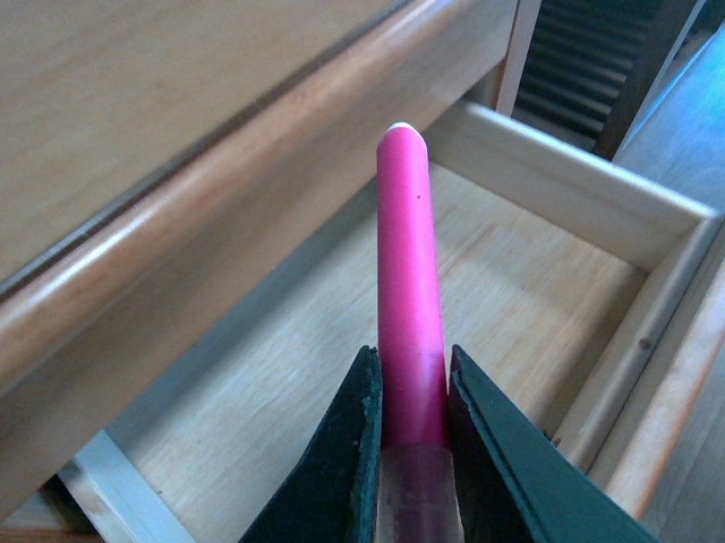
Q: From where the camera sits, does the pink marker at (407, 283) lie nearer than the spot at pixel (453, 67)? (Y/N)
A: Y
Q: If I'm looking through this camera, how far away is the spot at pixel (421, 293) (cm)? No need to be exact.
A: Approximately 10 cm.
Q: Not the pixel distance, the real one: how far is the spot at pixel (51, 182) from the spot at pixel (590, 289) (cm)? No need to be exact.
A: I get 33 cm.
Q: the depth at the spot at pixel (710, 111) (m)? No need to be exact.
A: That's 0.88 m.
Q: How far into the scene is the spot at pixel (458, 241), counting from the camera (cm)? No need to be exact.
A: I'd estimate 36 cm.
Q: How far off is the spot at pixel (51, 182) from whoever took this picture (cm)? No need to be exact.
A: The camera is 14 cm from the spot at pixel (51, 182).
